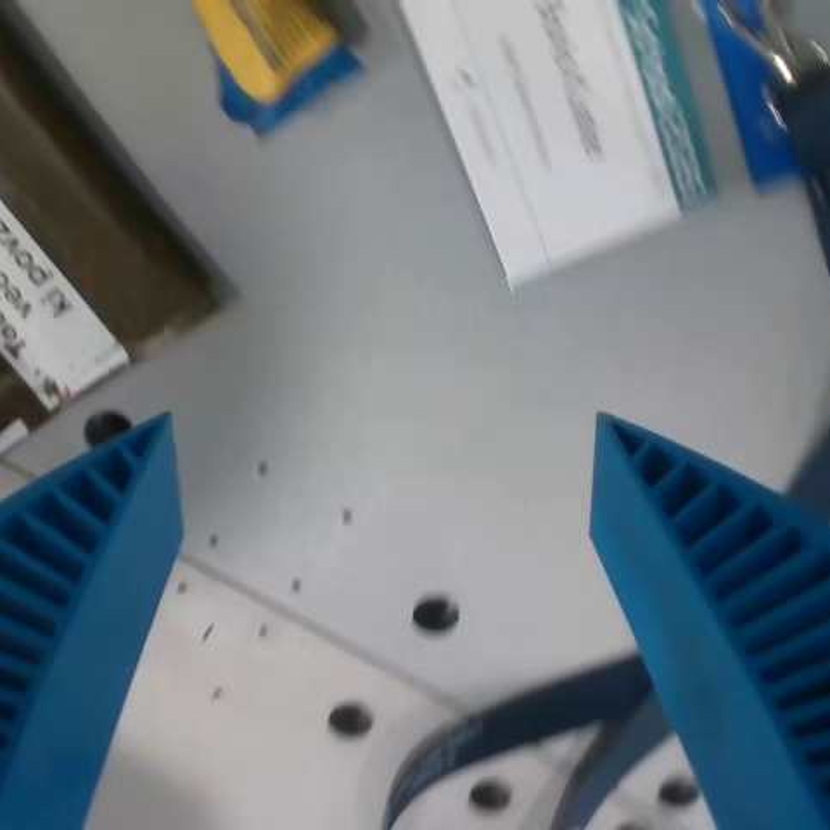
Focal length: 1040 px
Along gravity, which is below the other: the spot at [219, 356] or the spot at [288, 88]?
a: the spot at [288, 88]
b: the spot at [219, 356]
b

